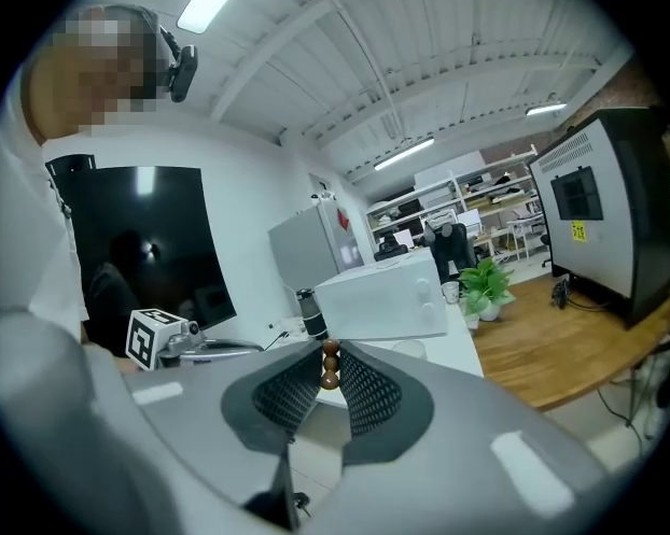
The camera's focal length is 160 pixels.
<question>What's the depth to point (390, 160)? In centimeters, please. Round it.</question>
<answer>254 centimetres</answer>
<question>How far off is point (316, 300) from point (270, 137)? In centimeters, please. Round it.</question>
<answer>221 centimetres</answer>
<question>What's the distance to point (270, 137) from the camera position? In centimeters, please. Round it.</question>
<answer>168 centimetres</answer>
<question>When you look at this picture and think about how far things are from the camera, which would you say is nearer, point (233, 290) or point (344, 286)?</question>
<answer>Point (344, 286)</answer>
<question>camera to point (252, 291) distance pls
In centimeters, please. Round it.</question>
<answer>109 centimetres</answer>
<question>Tell me the distance from the camera to point (379, 219). In centimeters, please. Round it.</question>
<answer>352 centimetres</answer>
<question>i need the depth for point (316, 300)
In centimeters, please. Round it.</question>
<answer>70 centimetres</answer>
<question>Give me the direct distance from point (233, 290) to point (379, 219). In centimeters, please. Round it.</question>
<answer>329 centimetres</answer>
